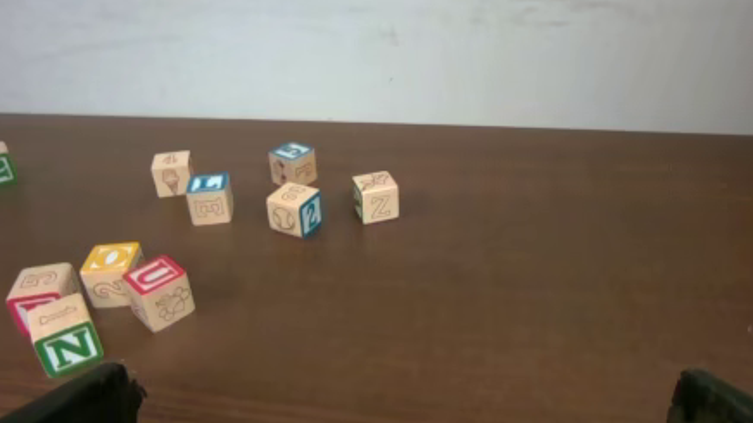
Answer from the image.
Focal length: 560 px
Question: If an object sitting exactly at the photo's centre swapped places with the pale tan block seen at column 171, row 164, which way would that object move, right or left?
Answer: left

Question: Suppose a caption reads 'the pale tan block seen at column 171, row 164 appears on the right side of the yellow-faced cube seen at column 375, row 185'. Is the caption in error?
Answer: yes

